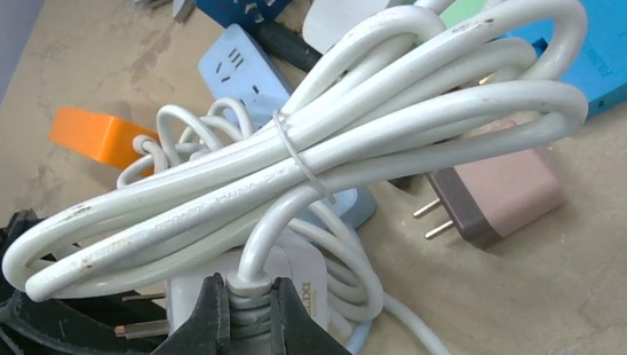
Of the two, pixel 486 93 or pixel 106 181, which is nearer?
pixel 486 93

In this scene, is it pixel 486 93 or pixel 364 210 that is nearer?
pixel 486 93

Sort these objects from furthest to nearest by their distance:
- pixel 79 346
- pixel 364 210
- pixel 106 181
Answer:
pixel 106 181
pixel 364 210
pixel 79 346

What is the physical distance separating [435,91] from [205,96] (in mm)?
296

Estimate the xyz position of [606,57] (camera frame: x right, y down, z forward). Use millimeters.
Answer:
(123, -50, 225)

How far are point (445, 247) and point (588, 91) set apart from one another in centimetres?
9.2

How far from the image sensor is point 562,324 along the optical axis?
8.58 inches

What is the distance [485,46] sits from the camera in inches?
4.48

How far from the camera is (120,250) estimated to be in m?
0.115

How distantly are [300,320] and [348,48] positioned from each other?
62mm

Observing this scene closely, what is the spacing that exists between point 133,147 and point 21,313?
0.645 feet

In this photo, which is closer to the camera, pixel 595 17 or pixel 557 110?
pixel 557 110

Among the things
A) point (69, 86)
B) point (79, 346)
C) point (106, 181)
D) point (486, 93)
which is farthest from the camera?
point (69, 86)

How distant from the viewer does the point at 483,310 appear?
23.6cm

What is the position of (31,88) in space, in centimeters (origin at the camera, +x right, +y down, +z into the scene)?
(-33.9, -10.7, 56.7)

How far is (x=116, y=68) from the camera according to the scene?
18.51 inches

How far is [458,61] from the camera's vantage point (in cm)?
11.4

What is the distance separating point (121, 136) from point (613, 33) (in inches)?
11.85

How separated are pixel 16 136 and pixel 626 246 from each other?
595 mm

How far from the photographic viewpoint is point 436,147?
0.386 ft

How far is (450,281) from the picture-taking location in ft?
0.813

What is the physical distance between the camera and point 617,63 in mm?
223

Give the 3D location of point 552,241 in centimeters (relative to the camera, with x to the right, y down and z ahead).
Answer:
(10.5, 2.8, 23.0)
